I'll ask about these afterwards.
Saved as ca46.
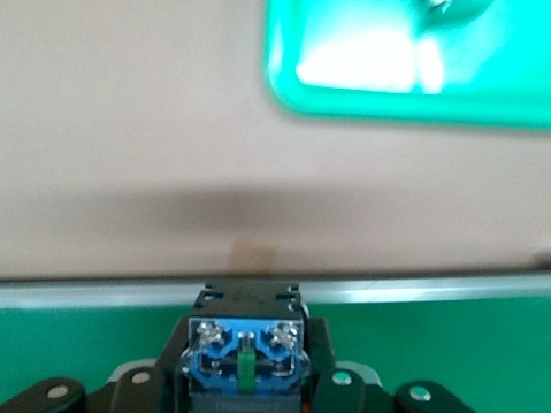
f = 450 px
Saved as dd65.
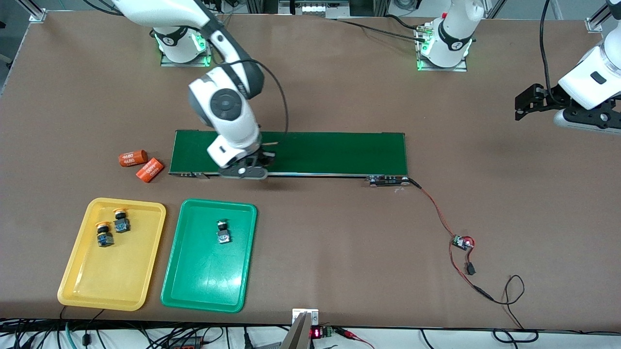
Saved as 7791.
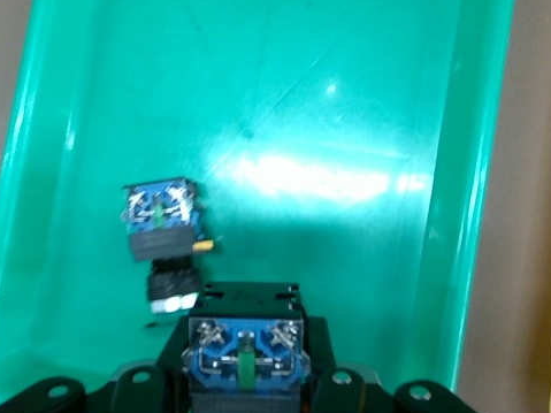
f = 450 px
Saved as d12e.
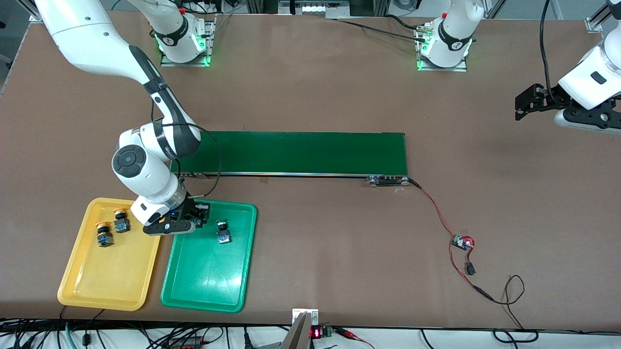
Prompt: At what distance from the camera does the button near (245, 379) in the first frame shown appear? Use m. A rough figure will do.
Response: 0.13 m.

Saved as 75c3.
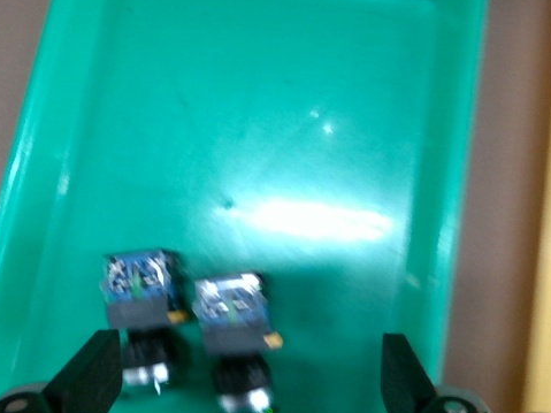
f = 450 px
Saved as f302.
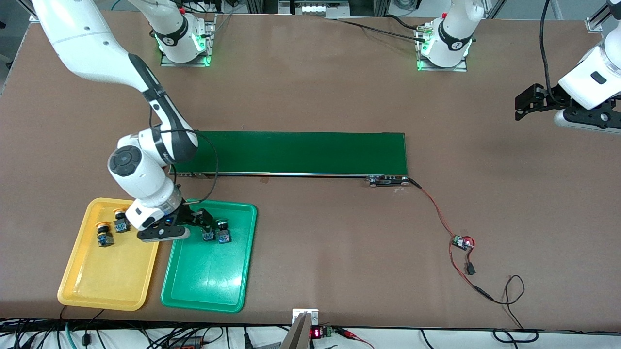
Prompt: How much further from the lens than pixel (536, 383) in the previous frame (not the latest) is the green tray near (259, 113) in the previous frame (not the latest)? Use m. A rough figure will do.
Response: 0.05 m.

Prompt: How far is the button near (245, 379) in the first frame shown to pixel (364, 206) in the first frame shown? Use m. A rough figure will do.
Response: 0.18 m.

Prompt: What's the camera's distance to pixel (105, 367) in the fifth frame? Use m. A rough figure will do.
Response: 0.14 m.

